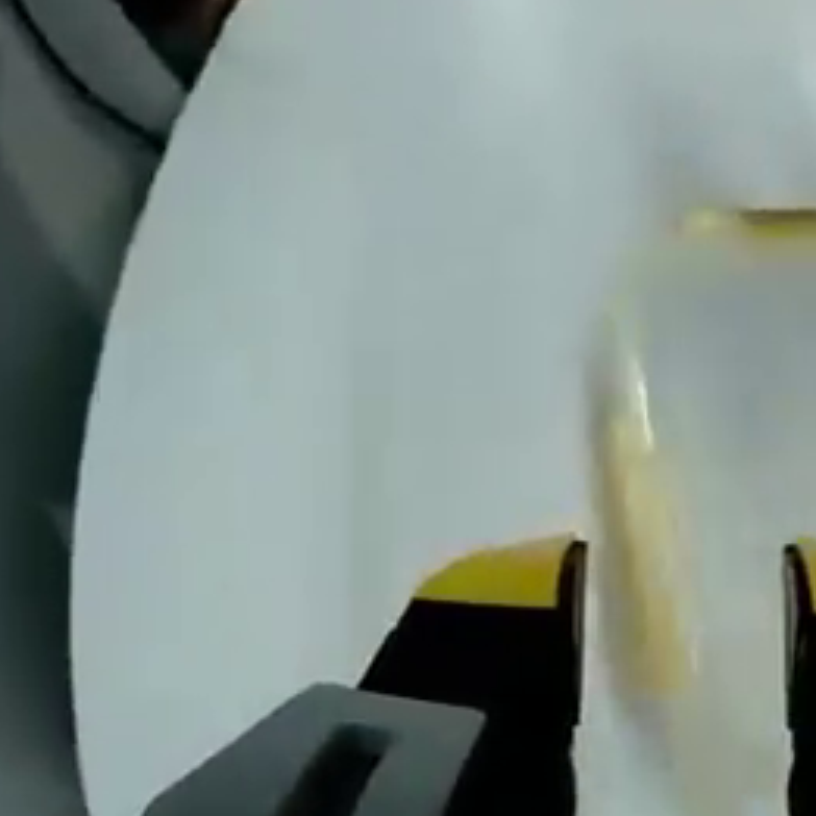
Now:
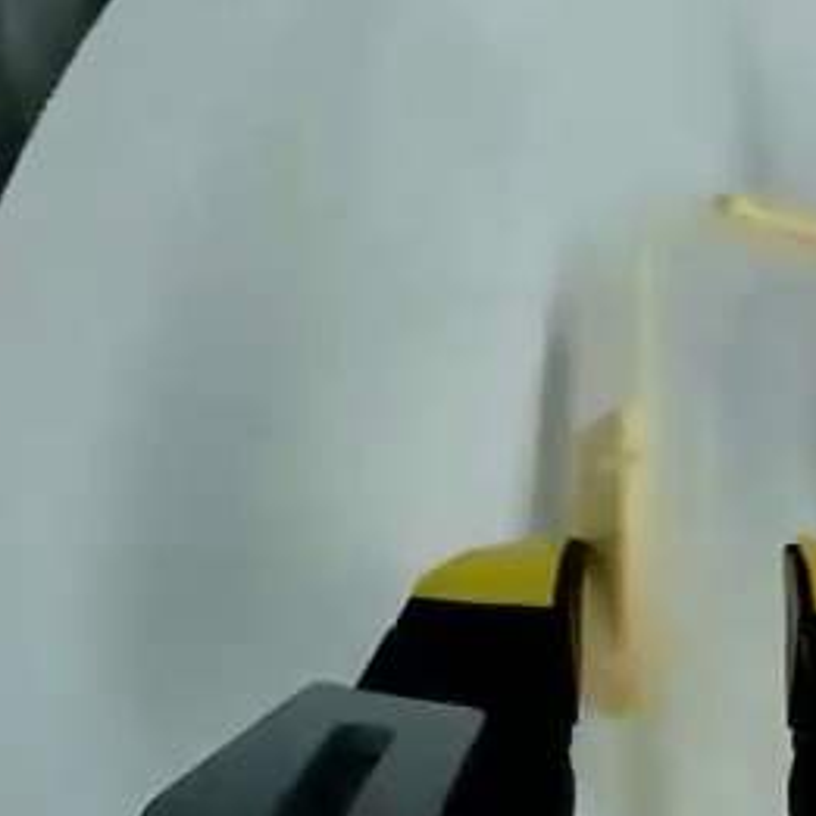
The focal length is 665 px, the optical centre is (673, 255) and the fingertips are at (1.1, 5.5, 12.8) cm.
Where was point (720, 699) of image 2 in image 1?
[761, 691]
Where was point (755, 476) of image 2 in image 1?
[784, 460]
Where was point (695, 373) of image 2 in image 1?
[710, 383]
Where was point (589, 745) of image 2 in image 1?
[611, 742]
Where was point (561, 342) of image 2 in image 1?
[587, 390]
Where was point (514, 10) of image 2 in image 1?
[491, 111]
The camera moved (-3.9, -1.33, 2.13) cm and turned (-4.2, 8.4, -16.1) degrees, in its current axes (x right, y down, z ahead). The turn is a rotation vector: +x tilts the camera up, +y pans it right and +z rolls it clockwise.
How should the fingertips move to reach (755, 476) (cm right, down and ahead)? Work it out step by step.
Match in image 1: (784, 460)
Lens distortion: small
Corrected for the turn = (784, 460) rotated by (4.2, -8.4, 16.1) degrees = (633, 415)
Disparity in x = 633 - 755 = -122 px
Pixels from centre = 633 - 673 = -40 px
Depth = (focal length * move right - pixels from centre * move ahead) / disparity = (665 * (-3.9) - (-40) * 2.13) / (-122) = (-2593.5 - (-85.2)) / (-122) = -2508.3 / (-122) = 20.6 cm
Right of the camera: about 2.6 cm
Down from the camera: about 7.2 cm
From the fingertips = (right, down, depth) - fingertips = (2.6, 7.2, 20.6) - (1.1, 5.5, 12.8) = (1.5, 1.7, 7.8) cm
Is that point where the fingertips would close? no
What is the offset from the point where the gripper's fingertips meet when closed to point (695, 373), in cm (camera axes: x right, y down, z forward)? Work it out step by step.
Match in image 1: (710, 383)
Lens distortion: small
Corrected for the turn = (710, 383) rotated by (4.2, -8.4, 16.1) degrees = (584, 326)
Disparity in x = 584 - 695 = -111 px
Pixels from centre = 584 - 673 = -89 px
Depth = (focal length * move right - pixels from centre * move ahead) / disparity = (665 * (-3.9) - (-89) * 2.13) / (-111) = (-2593.5 - (-189.57)) / (-111) = -2403.93 / (-111) = 21.7 cm
Right of the camera = (x - centre x) * depth / focal length = (695 - 673) * 21.7 / 665 = 0.7 cm
Down from the camera = (y - centre y) * depth / focal length = (373 - 255) * 21.7 / 665 = 3.9 cm
From the fingertips = (right, down, depth) - fingertips = (0.7, 3.9, 21.7) - (1.1, 5.5, 12.8) = (-0.4, -1.6, 8.9) cm
Is that point where the fingertips would close? no
